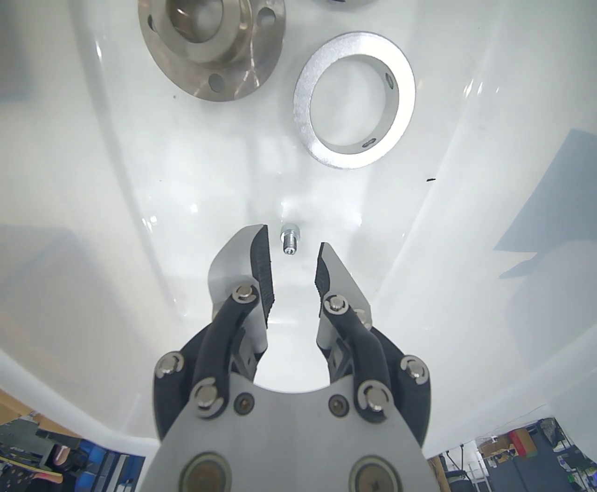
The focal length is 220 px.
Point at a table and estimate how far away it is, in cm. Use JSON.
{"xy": [139, 186], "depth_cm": 12.8}
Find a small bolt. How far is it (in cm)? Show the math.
Pixel: (288, 237)
Edges: (290, 223), (290, 255)
Apparent size = 255 - 223 = 32 px
Actual size ≈ 2.0 cm
Depth = focal length * actual size / apparent size = 220 * 2.0 / 32 = 13.8 cm
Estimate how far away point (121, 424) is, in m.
0.132
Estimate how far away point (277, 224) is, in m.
0.143
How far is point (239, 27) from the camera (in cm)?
7.0
